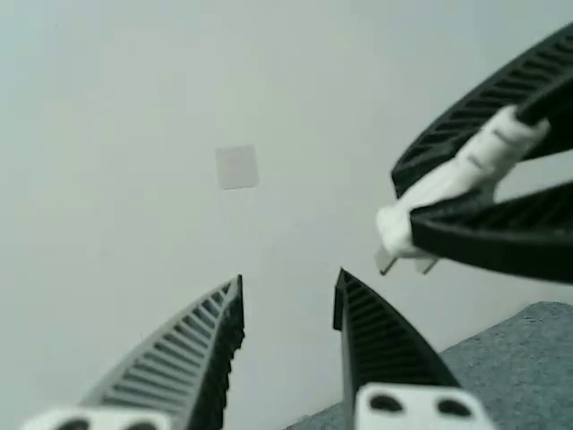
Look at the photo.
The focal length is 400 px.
> How far would I have to move to get from pixel [328, 45] to pixel [96, 302] in a straight line in cm?
47.4cm
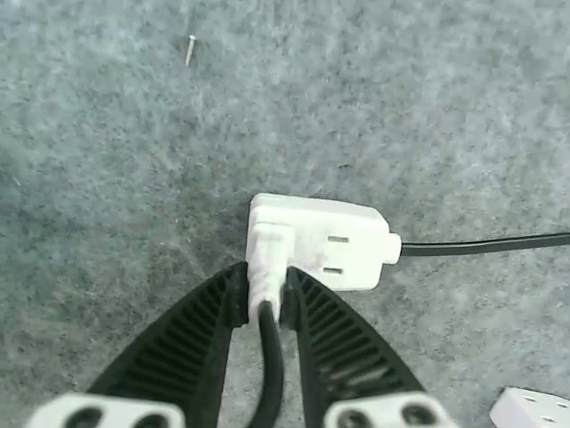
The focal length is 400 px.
> How far would I have to move to get from the white block at [329, 242] to the grey carpet at [108, 134] in a straight line in cm?
8.4cm
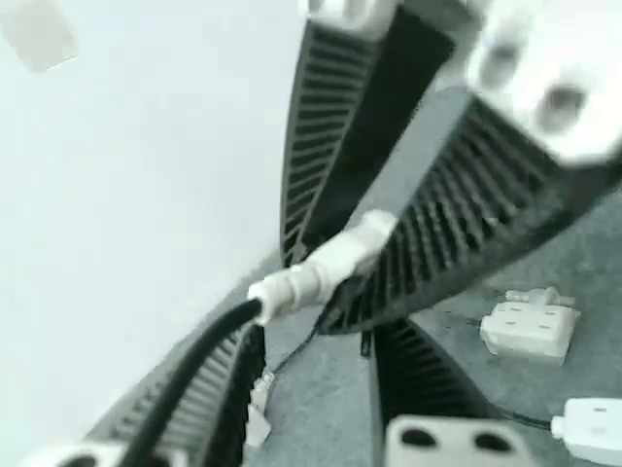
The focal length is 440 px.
> How far would I have to move to get from pixel [501, 197] to the white socket block at [531, 326] in a straight line in cm?
27.6cm
